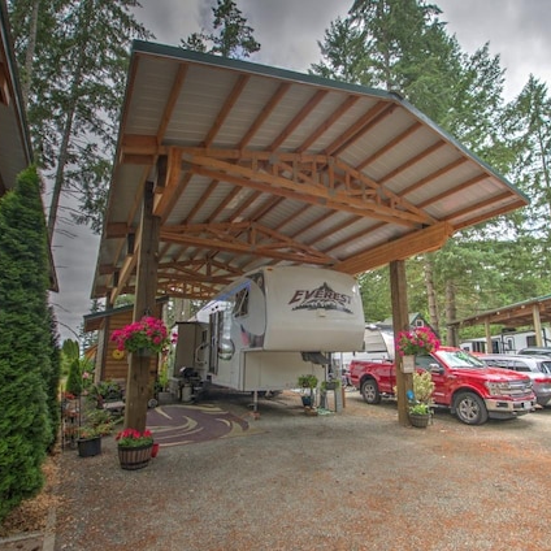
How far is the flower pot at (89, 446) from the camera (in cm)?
532.4
